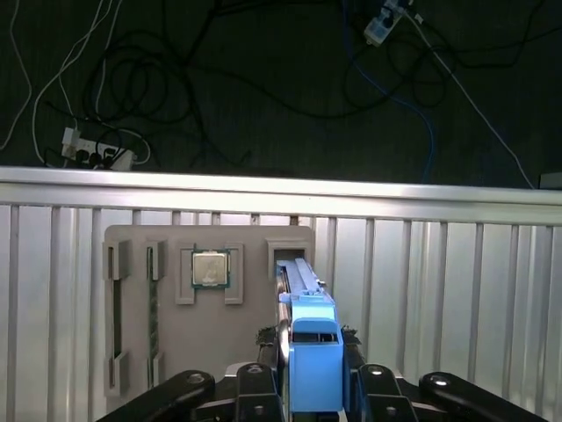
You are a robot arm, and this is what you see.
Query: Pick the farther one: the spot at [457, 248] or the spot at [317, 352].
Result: the spot at [457, 248]
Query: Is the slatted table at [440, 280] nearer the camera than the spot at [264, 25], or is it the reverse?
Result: the slatted table at [440, 280]
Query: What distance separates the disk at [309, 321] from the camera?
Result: 13.6 centimeters
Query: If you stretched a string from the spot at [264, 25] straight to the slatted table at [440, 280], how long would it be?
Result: 108.0 centimeters
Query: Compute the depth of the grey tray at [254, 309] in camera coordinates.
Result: 34.9 centimeters
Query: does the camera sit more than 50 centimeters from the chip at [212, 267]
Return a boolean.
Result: false
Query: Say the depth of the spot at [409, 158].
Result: 120.3 centimeters
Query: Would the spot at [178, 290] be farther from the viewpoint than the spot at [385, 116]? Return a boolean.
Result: false
